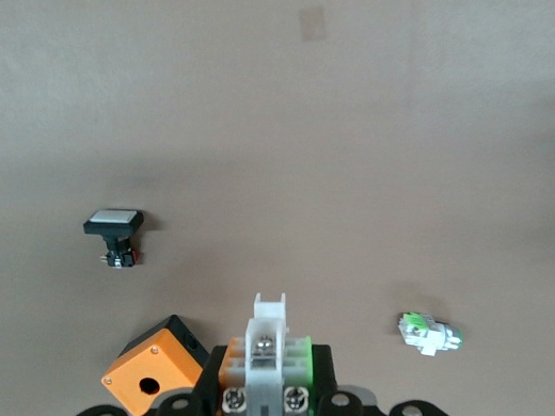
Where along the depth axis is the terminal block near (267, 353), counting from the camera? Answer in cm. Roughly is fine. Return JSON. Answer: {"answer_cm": 13}
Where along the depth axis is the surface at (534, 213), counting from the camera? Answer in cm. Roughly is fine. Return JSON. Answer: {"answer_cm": 43}
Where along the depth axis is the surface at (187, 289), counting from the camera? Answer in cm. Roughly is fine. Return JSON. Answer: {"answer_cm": 48}
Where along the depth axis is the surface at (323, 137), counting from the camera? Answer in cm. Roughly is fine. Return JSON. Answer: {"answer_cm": 42}
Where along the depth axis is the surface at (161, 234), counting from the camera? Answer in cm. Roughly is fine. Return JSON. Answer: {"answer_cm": 46}
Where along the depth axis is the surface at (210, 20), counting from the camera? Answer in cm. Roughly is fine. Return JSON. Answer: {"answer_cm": 40}
